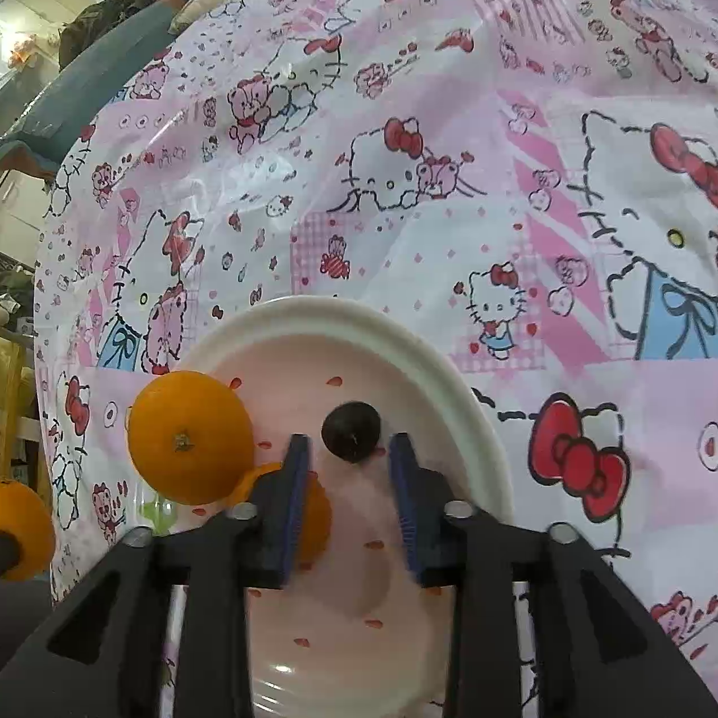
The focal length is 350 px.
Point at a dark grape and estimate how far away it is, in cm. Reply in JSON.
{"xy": [351, 432], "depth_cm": 13.5}
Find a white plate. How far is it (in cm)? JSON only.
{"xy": [482, 440], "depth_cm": 10.3}
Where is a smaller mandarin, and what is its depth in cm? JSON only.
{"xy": [314, 519], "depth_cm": 12.5}
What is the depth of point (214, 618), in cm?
4.6
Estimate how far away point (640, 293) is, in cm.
9.8
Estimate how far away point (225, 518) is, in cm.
7.5
